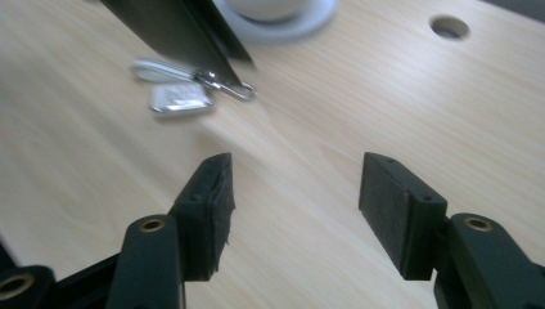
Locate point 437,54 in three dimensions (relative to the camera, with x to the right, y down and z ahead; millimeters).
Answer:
(181, -109, 303)

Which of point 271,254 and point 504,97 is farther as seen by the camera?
point 504,97

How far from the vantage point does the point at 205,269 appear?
0.238ft

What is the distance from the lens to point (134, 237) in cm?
6.2

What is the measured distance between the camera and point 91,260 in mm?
229

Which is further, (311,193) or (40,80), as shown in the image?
(40,80)

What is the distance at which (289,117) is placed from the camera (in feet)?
0.92

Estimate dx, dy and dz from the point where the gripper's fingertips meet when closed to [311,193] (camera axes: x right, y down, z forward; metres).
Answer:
(0.027, 0.029, 0.137)

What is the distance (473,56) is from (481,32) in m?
0.04

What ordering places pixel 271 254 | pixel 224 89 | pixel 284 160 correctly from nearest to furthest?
pixel 271 254
pixel 284 160
pixel 224 89

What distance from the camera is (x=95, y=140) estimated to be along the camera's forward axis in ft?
0.92

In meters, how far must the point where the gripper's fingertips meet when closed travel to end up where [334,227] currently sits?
0.14

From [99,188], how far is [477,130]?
35.4 cm

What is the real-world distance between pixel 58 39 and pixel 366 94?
0.38 metres

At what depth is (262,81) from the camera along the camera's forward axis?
1.002 feet

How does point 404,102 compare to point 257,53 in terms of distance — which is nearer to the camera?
point 404,102

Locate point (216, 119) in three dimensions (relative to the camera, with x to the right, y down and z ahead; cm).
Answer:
(-5.7, -3.6, 29.0)

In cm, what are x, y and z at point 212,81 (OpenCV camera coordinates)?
(-6.4, -7.8, 30.1)

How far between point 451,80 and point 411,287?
0.21 m

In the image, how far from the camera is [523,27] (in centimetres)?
31.4

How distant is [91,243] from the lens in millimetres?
234

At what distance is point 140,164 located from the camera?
0.883 ft

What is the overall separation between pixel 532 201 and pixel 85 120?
41.9cm

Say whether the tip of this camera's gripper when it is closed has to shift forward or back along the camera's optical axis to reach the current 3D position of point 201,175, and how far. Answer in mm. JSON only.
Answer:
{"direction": "back", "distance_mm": 29}

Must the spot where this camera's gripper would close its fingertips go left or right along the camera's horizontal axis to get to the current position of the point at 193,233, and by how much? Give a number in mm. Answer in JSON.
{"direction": "left", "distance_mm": 29}

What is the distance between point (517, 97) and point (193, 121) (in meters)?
0.32

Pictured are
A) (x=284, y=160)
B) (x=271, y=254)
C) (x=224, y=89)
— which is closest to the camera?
(x=271, y=254)
